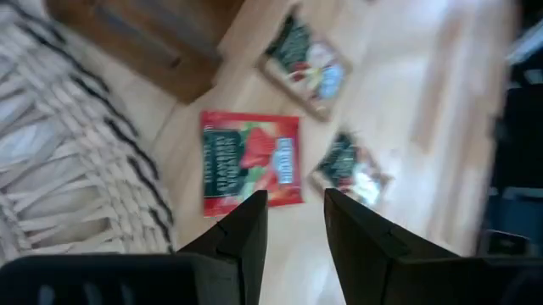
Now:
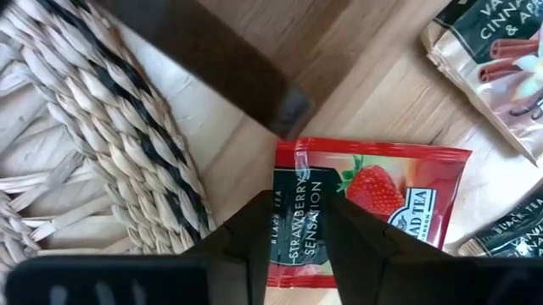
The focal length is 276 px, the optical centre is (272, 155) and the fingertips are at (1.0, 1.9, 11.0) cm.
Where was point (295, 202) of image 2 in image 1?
[217, 151]
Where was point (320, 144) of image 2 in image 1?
[224, 115]
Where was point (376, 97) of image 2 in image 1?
[246, 92]
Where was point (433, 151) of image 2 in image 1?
[283, 118]
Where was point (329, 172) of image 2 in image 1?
[234, 132]
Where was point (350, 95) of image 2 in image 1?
[231, 92]
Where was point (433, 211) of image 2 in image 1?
[291, 150]
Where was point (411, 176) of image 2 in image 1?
[277, 132]
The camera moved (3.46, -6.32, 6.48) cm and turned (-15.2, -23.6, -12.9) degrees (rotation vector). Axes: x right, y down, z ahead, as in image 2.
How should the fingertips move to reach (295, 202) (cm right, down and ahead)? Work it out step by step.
In image 1: (217, 151)
Lens distortion: small
Corrected for the turn = (217, 151) rotated by (15.2, 23.6, 12.9) degrees = (343, 75)
Parallax in y = 75 − 202 = -127 px
Pixels from centre = 75 − 155 = -80 px
Depth = (focal length × move down − pixels from centre × move ahead) ÷ parallax = (276 × (-6.32) − (-80) × 6.48) ÷ (-127) = (-1744.32 − (-518.4)) ÷ (-127) = -1225.92 ÷ (-127) = 9.7 cm
Right of the camera = (x − centre x) × depth ÷ focal length = (295 − 272) × 9.7 ÷ 276 = 0.8 cm
Down from the camera = (y − centre y) × depth ÷ focal length = (202 − 155) × 9.7 ÷ 276 = 1.7 cm
From the fingertips = (right, down, depth) − fingertips = (0.8, 1.7, 9.7) − (1.0, 1.9, 11.0) = (-0.2, -0.2, -1.3) cm
Between the fingers? yes
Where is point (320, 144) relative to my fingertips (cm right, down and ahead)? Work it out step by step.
In image 1: (224, 115)
Lens distortion: small
Corrected for the turn = (224, 115) rotated by (15.2, 23.6, 12.9) degrees = (361, 36)
Parallax in y = 36 − 144 = -108 px
Pixels from centre = 36 − 155 = -119 px
Depth = (focal length × move down − pixels from centre × move ahead) ÷ parallax = (276 × (-6.32) − (-119) × 6.48) ÷ (-108) = (-1744.32 − (-771.12)) ÷ (-108) = -973.2 ÷ (-108) = 9.0 cm
Right of the camera = (x − centre x) × depth ÷ focal length = (320 − 272) × 9.0 ÷ 276 = 1.6 cm
Down from the camera = (y − centre y) × depth ÷ focal length = (144 − 155) × 9.0 ÷ 276 = -0.4 cm
From the fingertips = (right, down, depth) − fingertips = (1.6, -0.4, 9.0) − (1.0, 1.9, 11.0) = (0.6, -2.3, -2.0) cm
Between the fingers? no
